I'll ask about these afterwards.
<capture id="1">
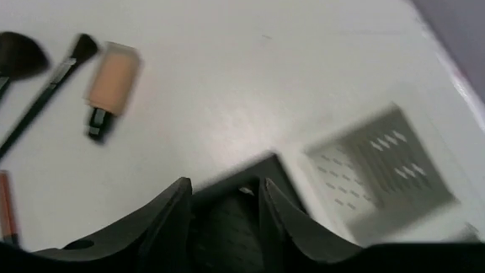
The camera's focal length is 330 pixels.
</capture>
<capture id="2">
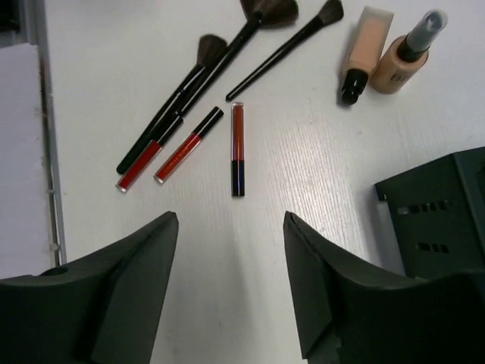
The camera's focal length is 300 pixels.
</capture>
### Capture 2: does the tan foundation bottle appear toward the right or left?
right

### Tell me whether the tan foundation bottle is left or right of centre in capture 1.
left

